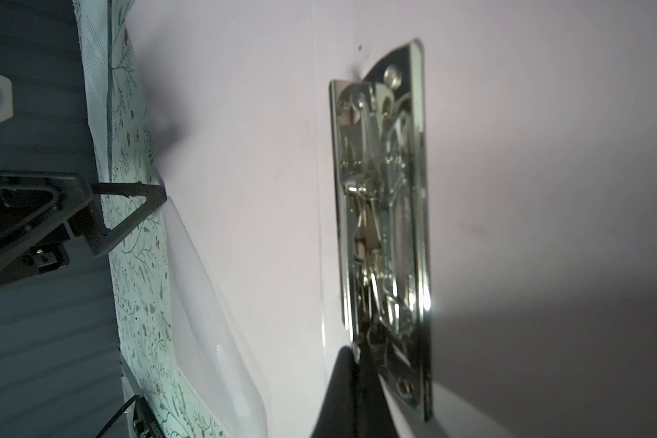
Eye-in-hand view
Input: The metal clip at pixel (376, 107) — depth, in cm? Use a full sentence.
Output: The depth of the metal clip at pixel (376, 107) is 8.0 centimetres.
